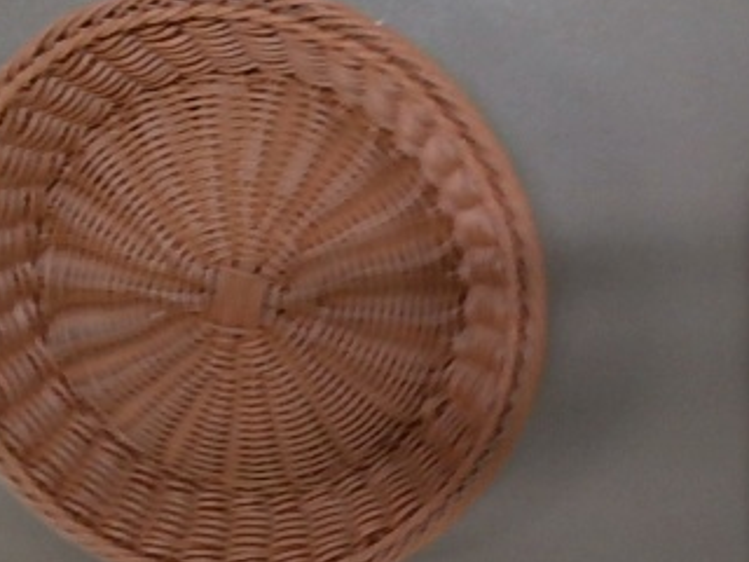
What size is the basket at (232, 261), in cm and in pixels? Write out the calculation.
Actual span ≈ 28.7 cm
Opposite edges: (9, 62), (458, 511)
Apparent span = √((458 - 9)² + (511 - 62)²) = 635 px
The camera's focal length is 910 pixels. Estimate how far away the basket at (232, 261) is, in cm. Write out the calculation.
Distance from the camera = focal length · actual span / apparent span = 910 · 28.7 / 635 = 41.1 cm
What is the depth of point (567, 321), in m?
0.468
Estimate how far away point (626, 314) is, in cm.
46.5
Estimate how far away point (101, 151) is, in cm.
44.7
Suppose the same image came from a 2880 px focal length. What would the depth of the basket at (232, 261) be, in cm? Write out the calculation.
Distance from the camera = focal length · actual span / apparent span = 2880 · 28.7 / 635 = 130.2 cm
